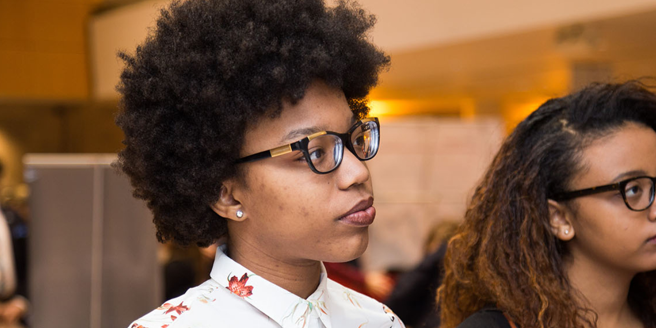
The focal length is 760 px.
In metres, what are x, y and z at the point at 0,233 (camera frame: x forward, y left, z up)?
(5.50, 2.35, -0.50)

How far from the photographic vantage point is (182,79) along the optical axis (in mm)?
1254

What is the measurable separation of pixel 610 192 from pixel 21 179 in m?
10.8

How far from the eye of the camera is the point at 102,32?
10.9 meters

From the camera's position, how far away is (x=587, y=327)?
5.43 feet

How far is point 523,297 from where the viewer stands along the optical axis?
1643 mm

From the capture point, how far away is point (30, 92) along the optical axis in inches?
437

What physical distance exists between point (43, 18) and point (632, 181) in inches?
426

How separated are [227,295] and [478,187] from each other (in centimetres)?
82

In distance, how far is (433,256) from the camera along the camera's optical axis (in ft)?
10.3

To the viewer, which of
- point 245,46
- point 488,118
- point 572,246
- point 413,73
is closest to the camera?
point 245,46

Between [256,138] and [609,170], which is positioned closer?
[256,138]

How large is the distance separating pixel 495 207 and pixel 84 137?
10.9 meters

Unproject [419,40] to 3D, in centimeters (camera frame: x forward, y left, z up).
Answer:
(661, -81, 108)

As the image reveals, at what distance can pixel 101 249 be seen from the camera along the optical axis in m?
3.78

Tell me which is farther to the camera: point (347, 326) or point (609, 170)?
point (609, 170)

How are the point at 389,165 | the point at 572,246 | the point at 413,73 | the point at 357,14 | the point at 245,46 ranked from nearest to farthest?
the point at 245,46 < the point at 357,14 < the point at 572,246 < the point at 389,165 < the point at 413,73

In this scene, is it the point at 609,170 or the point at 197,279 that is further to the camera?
the point at 197,279

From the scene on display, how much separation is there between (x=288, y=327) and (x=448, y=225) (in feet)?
9.77

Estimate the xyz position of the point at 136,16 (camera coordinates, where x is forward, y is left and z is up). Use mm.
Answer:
(9892, 2469, 1903)

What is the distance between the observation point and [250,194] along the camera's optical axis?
1272 mm

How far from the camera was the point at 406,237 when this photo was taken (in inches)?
224

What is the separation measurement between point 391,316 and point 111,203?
2.55 meters
